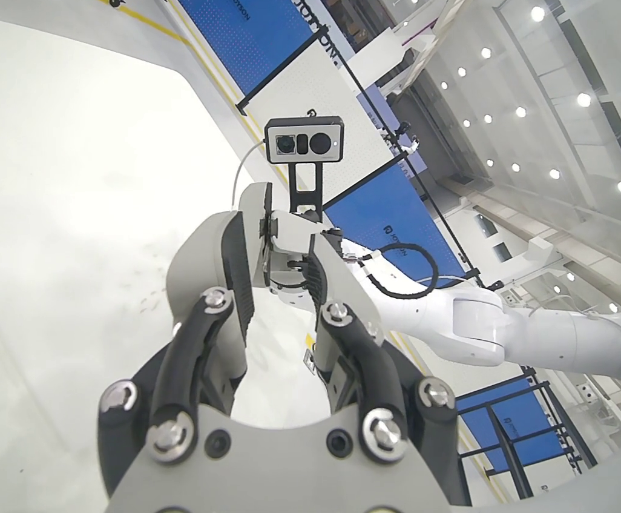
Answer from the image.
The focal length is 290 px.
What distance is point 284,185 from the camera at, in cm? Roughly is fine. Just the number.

305

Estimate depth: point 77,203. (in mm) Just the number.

256

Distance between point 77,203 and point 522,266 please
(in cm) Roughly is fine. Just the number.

651

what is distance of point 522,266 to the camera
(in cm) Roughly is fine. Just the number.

537

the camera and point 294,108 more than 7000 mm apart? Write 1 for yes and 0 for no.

0

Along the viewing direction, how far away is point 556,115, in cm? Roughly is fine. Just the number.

441

